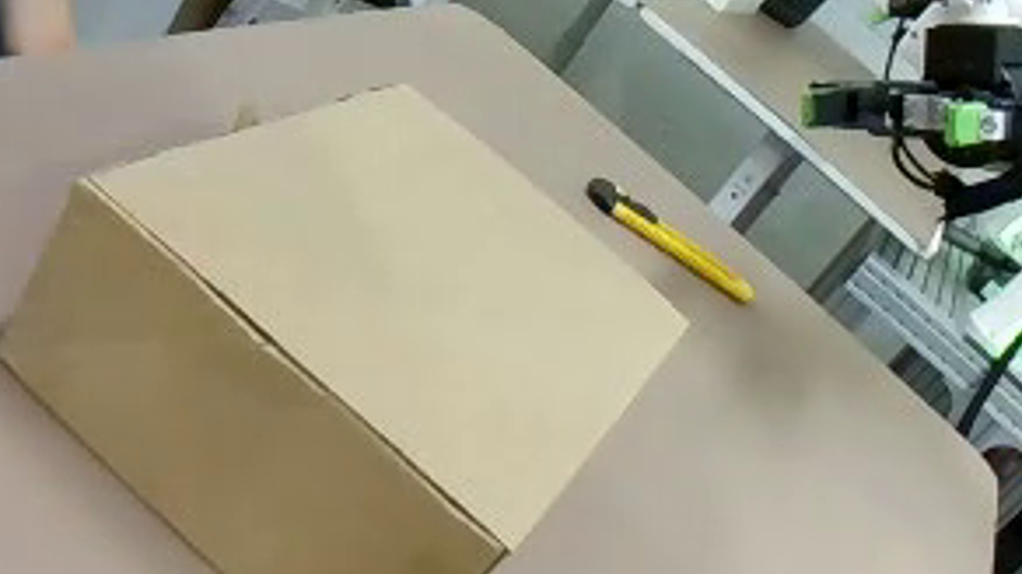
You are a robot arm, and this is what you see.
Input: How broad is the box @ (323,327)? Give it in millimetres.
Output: 173 millimetres
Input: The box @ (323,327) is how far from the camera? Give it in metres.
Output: 0.402 metres
